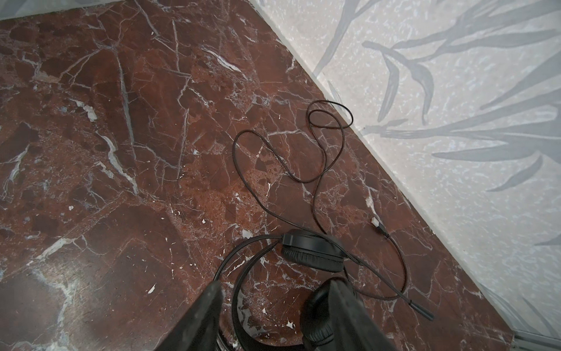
What's the horizontal offset of the earcup near (x=301, y=256) from the tool tip in this view? Right by 44 mm
Approach-axis distance from fingertips to the earcup near (x=301, y=256), please. 147 mm
